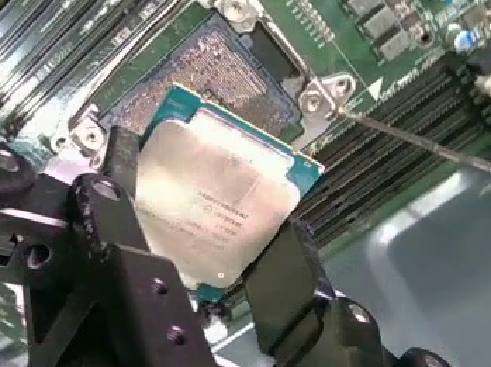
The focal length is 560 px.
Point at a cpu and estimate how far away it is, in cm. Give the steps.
Pixel: (222, 194)
Edge pixels: (138, 156), (273, 236)
Apparent span = √((273 - 138)² + (236 - 156)²) = 157 px
True span ≈ 4.2 cm
Depth = focal length · true span / apparent span = 560 · 4.2 / 157 = 15.0 cm
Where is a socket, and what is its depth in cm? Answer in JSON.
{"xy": [235, 62], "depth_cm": 20.2}
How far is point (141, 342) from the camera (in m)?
0.07
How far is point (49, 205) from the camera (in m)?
0.11
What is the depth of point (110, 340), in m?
0.08
